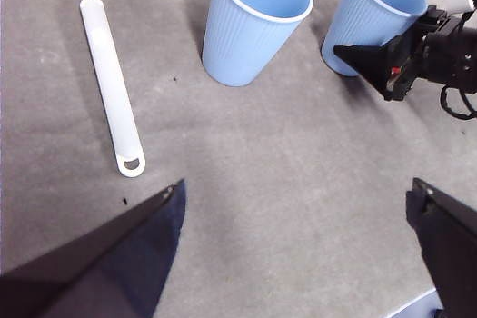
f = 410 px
Lateral shift needed to align the end effector with the brush seen at x=99, y=64?
Options: 15.9 centimeters to the left | 15.9 centimeters to the right
15.9 centimeters to the left
How far does the hand need to go straight ahead to be even with the brush seen at x=99, y=64?
Options: 21.0 centimeters | 9.6 centimeters | 46.1 centimeters
21.0 centimeters
